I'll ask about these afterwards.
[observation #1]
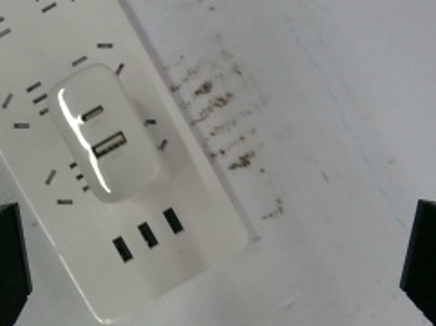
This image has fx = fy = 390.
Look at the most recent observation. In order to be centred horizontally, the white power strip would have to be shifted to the right.
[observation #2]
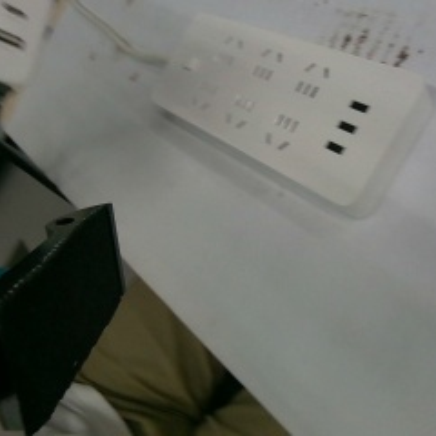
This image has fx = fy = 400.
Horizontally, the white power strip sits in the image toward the right.
